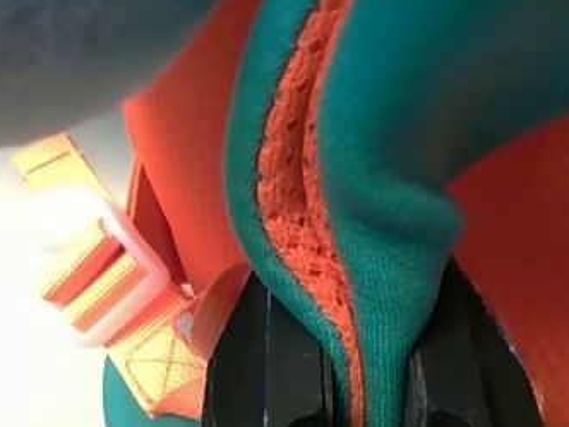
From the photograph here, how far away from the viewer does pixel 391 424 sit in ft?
0.298

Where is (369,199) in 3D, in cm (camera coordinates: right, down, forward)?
(1.0, -0.2, 8.1)

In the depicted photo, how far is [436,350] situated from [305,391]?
0.019 m

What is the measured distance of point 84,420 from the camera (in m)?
0.204

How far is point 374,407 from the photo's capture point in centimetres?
9.0

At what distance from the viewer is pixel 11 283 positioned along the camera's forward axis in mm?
246

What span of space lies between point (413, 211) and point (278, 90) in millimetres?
23

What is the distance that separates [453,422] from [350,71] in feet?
0.142

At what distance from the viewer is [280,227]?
0.086 m

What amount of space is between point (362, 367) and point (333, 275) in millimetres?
13

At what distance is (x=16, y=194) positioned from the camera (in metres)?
0.278

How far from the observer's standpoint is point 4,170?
288 millimetres

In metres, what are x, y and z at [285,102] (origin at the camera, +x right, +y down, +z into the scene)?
(0.000, -0.013, 0.078)

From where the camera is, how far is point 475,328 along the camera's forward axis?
3.65 inches

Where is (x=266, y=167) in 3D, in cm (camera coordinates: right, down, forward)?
(-0.2, -0.6, 8.2)

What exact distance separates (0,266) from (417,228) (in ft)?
0.683

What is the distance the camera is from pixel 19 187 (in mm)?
281
